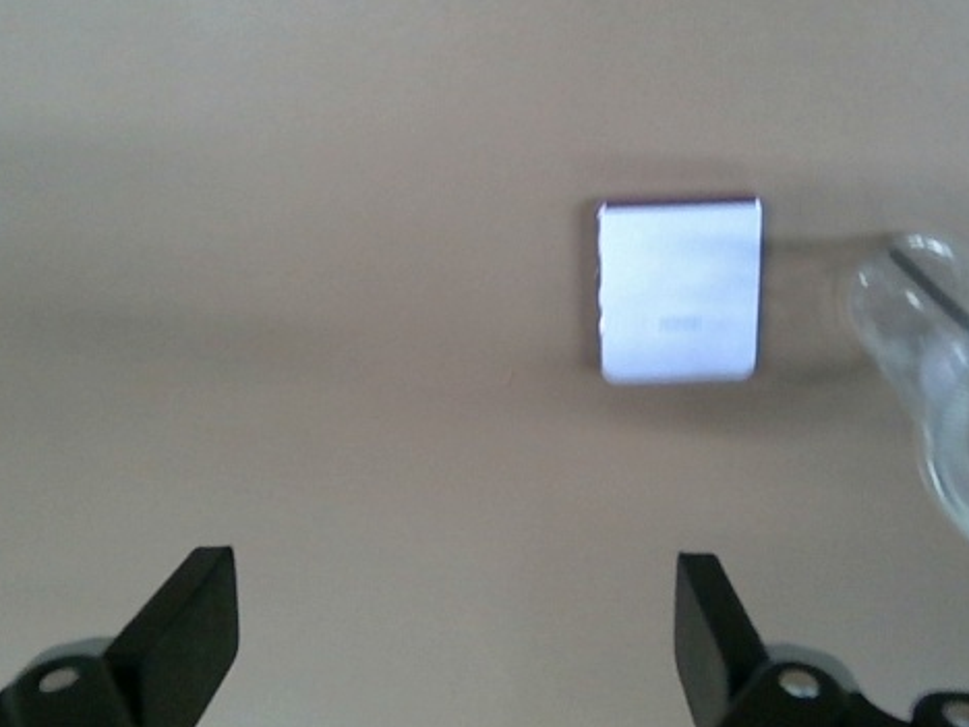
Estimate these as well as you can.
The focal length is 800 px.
Prompt: I'm curious how wide the phone is.
(1) 149 mm
(2) 76 mm
(3) 54 mm
(4) 106 mm
Response: (2) 76 mm

Prompt: camera to the phone distance pls
(1) 586 mm
(2) 920 mm
(3) 374 mm
Response: (3) 374 mm

